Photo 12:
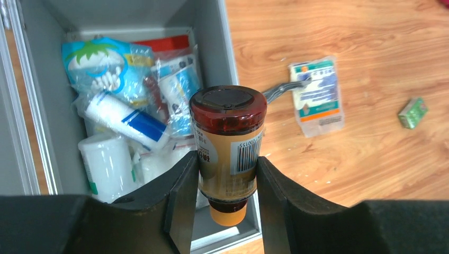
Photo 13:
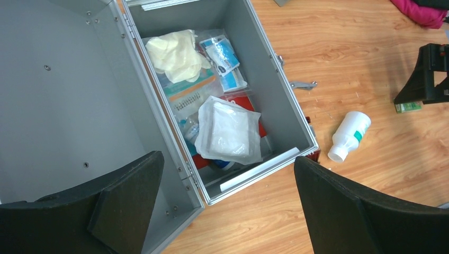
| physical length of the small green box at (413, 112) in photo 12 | 63mm |
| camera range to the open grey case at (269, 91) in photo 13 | 338mm |
